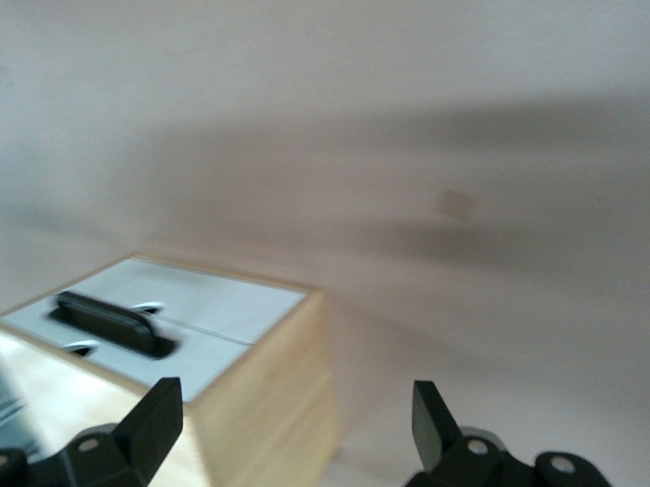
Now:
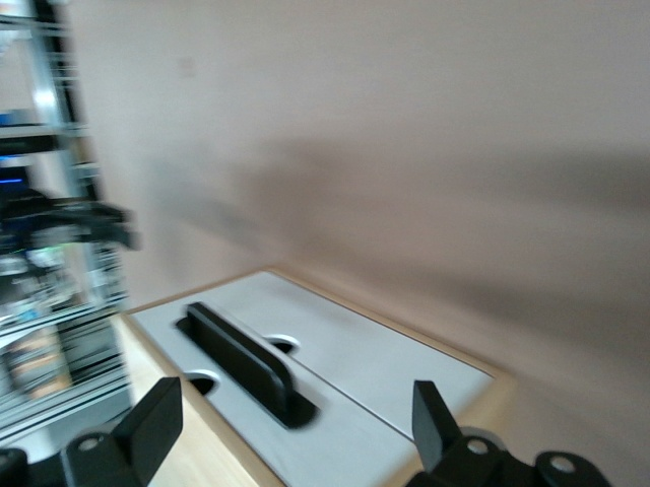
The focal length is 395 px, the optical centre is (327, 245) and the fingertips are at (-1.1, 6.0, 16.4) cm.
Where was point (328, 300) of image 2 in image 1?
[187, 270]
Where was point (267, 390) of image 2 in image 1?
[136, 339]
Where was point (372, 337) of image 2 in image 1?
[222, 288]
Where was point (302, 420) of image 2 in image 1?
[166, 352]
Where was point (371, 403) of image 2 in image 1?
[220, 329]
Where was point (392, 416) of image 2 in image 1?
[234, 333]
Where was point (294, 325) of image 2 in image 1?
[158, 293]
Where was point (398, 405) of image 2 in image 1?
[241, 325]
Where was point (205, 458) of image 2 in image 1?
[92, 402]
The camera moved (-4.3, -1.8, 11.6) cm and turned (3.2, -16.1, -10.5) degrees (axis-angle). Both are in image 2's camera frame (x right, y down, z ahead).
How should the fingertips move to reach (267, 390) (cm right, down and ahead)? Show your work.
In image 1: (136, 339)
Lens distortion: small
Without the rotation = (136, 339) rotated by (-3.2, 16.1, 10.5) degrees = (243, 329)
Shift in y = 329 − 390 = -61 px
Pixels from centre = 329 − 245 = 84 px
Depth = (focal length × move down − pixels from centre × move ahead) / shift = (395 × (-1.8) − 84 × 11.6) / (-61) = (-711 − 974.4) / (-61) = -1685.4 / (-61) = 27.6 cm
Right of the camera = (x − centre x) × depth / focal length = (267 − 327) × 27.6 / 395 = -4.2 cm
Down from the camera = (y − centre y) × depth / focal length = (390 − 245) × 27.6 / 395 = 10.1 cm
Offset = (right, down, depth) − fingertips = (-4.2, 10.1, 27.6) − (-1.1, 6.0, 16.4) = (-3.1, 4.1, 11.2) cm
Would the fingertips close on that exact spot? no
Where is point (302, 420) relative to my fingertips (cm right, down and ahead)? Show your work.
In image 1: (166, 352)
Lens distortion: small
Without the rotation = (166, 352) rotated by (-3.2, 16.1, 10.5) degrees = (266, 347)
Shift in y = 347 − 420 = -73 px
Pixels from centre = 347 − 245 = 102 px
Depth = (focal length × move down − pixels from centre × move ahead) / shift = (395 × (-1.8) − 102 × 11.6) / (-73) = (-711 − 1183.2) / (-73) = -1894.2 / (-73) = 25.9 cm
Right of the camera = (x − centre x) × depth / focal length = (302 − 327) × 25.9 / 395 = -1.6 cm
Down from the camera = (y − centre y) × depth / focal length = (420 − 245) × 25.9 / 395 = 11.5 cm
Offset = (right, down, depth) − fingertips = (-1.6, 11.5, 25.9) − (-1.1, 6.0, 16.4) = (-0.5, 5.5, 9.5) cm
Would the fingertips close on that exact spot? no
